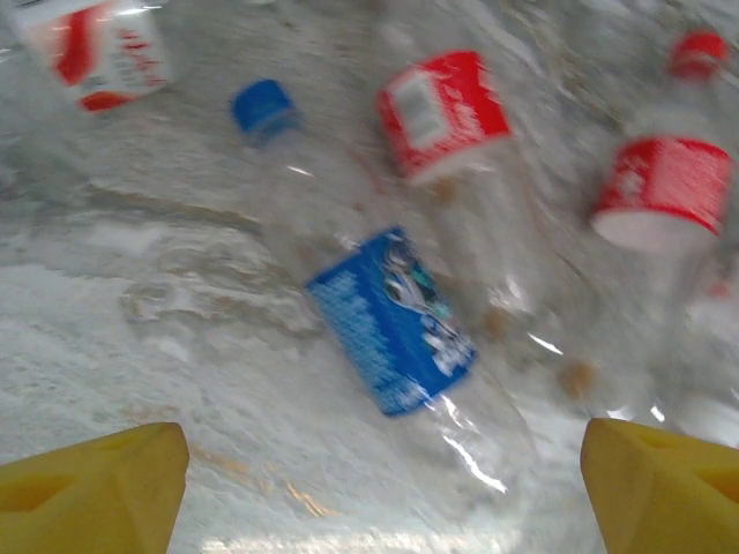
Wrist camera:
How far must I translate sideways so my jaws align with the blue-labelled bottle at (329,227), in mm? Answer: Left: 30 millimetres
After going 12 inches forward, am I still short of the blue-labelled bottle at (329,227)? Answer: No
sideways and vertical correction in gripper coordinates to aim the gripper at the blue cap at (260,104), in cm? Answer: Left: 5.9 centimetres, then up: 5.3 centimetres
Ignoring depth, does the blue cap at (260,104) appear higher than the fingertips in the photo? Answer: Yes
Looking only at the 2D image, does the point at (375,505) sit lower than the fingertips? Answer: Yes
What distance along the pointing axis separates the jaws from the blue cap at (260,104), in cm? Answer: Roughly 16.3 centimetres
